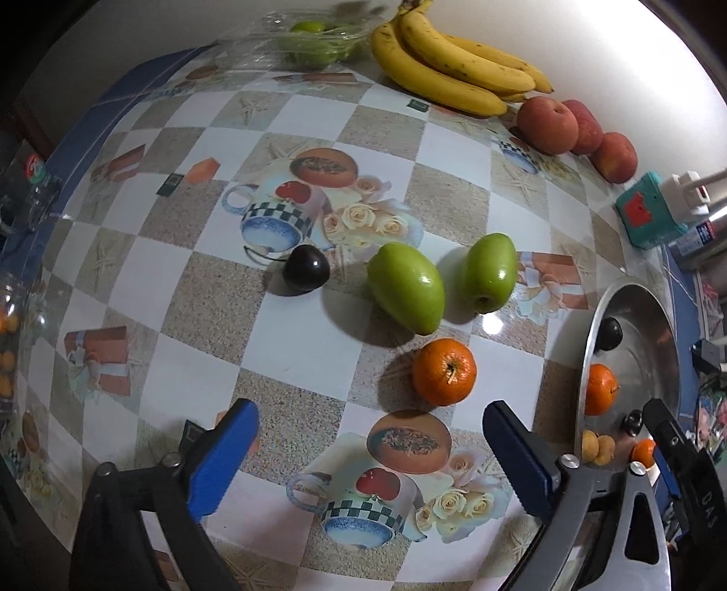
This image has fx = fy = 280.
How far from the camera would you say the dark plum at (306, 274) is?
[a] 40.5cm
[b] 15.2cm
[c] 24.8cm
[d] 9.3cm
b

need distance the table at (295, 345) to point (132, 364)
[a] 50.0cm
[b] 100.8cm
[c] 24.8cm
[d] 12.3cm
d

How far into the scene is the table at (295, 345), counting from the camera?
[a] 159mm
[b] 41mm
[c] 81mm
a

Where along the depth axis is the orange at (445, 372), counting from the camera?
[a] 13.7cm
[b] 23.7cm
a

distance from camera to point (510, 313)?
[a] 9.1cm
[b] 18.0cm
b

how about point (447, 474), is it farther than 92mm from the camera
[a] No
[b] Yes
b

